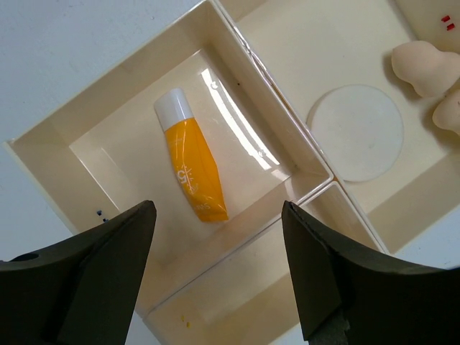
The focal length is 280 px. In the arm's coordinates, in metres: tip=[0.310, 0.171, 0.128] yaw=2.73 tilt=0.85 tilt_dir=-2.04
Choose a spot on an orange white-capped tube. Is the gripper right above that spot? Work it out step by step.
Orange white-capped tube: pixel (195, 168)
Spot straight below the gripper: (216, 193)
Offset right in the image ≈ -0.016 m
Offset up in the image ≈ 0.020 m
Image right, in the arm's axes = (cos(yaw), sin(yaw)) = (cos(2.73), sin(2.73)) = (-0.916, 0.400)
Image up, in the arm's axes = (-sin(yaw), cos(yaw)) = (-0.400, -0.916)
Move = offset right * image right + offset up * image up = -0.016 * (-0.916, 0.400) + 0.020 * (-0.400, -0.916) = (0.007, -0.025) m
New position = tip + move = (0.310, 0.171) + (0.007, -0.025) = (0.317, 0.146) m
Length of the move = sqrt(0.007^2 + (-0.025)^2) = 0.026 m
Lined up (within 0.02 m)? 0.026 >= 0.02, so no
